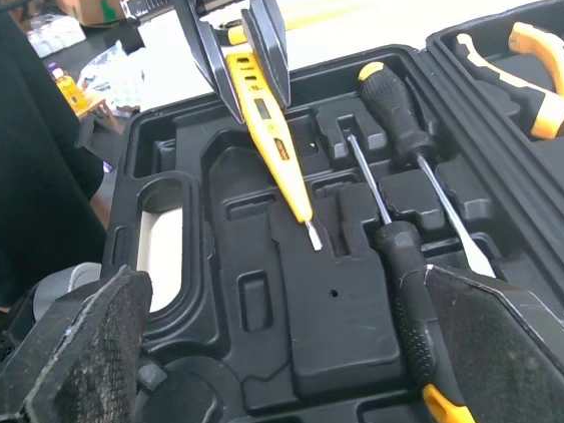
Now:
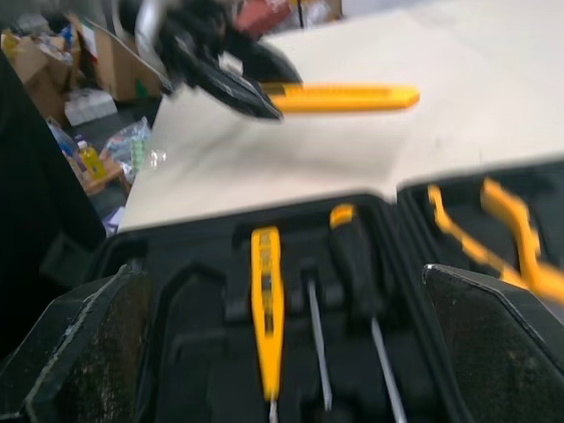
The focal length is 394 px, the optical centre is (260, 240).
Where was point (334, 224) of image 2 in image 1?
[362, 77]
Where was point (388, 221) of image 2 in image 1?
[420, 66]
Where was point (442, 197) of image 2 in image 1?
[473, 42]
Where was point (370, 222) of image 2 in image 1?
[401, 71]
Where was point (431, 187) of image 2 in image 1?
[461, 32]
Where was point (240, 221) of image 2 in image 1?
hidden
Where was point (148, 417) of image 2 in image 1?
[215, 261]
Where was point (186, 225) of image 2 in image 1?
[213, 97]
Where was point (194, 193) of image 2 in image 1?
hidden
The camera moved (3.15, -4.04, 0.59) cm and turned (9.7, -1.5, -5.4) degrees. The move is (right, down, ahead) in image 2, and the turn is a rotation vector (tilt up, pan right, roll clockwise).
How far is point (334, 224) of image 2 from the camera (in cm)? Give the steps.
Match in image 1: (362, 77)
Lens distortion: small
With the camera's turn undone = (362, 77) rotated by (-9.7, 1.5, 5.4) degrees = (379, 160)
Shift in y = 160 - 224 = -64 px
Pixels from centre = 160 - 240 = -80 px
Depth = (focal length · move down - pixels from centre · move ahead) / shift = (394 · (-4.04) - (-80) · 0.59) / (-64) = (-1591.76 - (-47.2)) / (-64) = -1544.56 / (-64) = 24.1 cm
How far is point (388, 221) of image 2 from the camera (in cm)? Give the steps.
Match in image 1: (420, 66)
Lens distortion: small
With the camera's turn undone = (420, 66) rotated by (-9.7, 1.5, 5.4) degrees = (435, 155)
Shift in y = 155 - 221 = -66 px
Pixels from centre = 155 - 240 = -85 px
Depth = (focal length · move down - pixels from centre · move ahead) / shift = (394 · (-4.04) - (-85) · 0.59) / (-66) = (-1591.76 - (-50.15)) / (-66) = -1541.61 / (-66) = 23.4 cm
